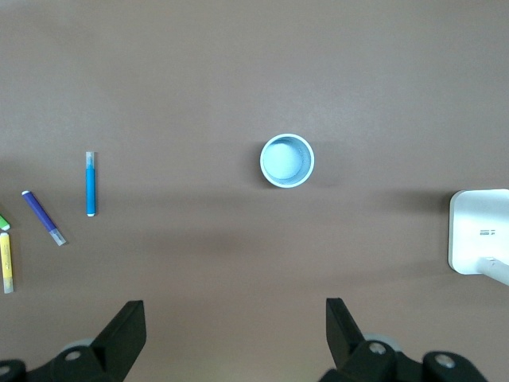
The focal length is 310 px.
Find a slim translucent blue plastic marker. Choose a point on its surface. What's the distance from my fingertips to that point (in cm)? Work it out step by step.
Where the fingertips would meet: pixel (236, 304), depth ≈ 16.4 cm
Slim translucent blue plastic marker: pixel (27, 195), depth ≈ 62.6 cm
Forward = object depth − fingertip depth = 62.6 − 16.4 = 46.2 cm
Right of the fingertips ≈ -46.0 cm
Down from the fingertips ≈ -5.3 cm
Distance = √(forward² + right² + down²) = √(46.2² + (-46.0)² + (-5.3)²) = 65.4 cm
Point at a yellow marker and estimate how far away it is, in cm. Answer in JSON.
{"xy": [4, 236], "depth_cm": 64.1}
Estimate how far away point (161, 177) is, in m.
0.620
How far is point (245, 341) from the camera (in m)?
0.660
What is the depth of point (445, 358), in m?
0.095
